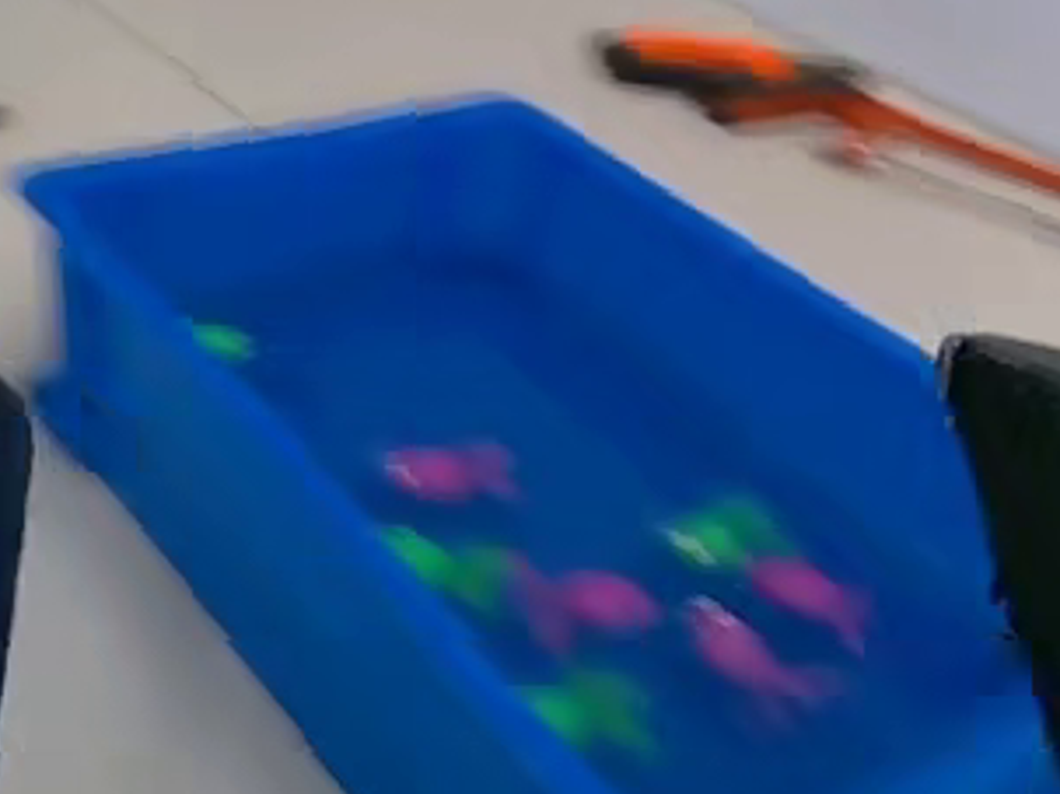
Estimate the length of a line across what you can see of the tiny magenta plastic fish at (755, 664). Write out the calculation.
Actual span ≈ 3.7 cm
Edge pixels: (682, 617), (814, 702)
Span in pixels = √((814 - 682)² + (702 - 617)²) = 157 px
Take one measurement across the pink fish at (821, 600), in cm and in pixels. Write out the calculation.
Actual span ≈ 3.0 cm
Edge pixels: (760, 561), (861, 625)
Span in pixels = √((861 - 760)² + (625 - 561)²) = 120 px
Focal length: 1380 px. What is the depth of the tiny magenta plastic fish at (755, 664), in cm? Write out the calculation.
Distance from the camera = focal length × actual span / span in pixels = 1380 × 3.7 / 157 = 32.5 cm
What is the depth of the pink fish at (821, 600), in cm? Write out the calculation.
Distance from the camera = focal length × actual span / span in pixels = 1380 × 3.0 / 120 = 34.5 cm
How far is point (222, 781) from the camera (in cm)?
30.6
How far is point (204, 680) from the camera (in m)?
0.329
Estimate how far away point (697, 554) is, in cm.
36.7
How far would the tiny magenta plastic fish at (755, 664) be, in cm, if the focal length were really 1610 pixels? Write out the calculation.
Distance from the camera = focal length × actual span / span in pixels = 1610 × 3.7 / 157 = 37.9 cm
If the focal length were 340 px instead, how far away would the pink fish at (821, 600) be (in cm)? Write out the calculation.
Distance from the camera = focal length × actual span / span in pixels = 340 × 3.0 / 120 = 8.5 cm
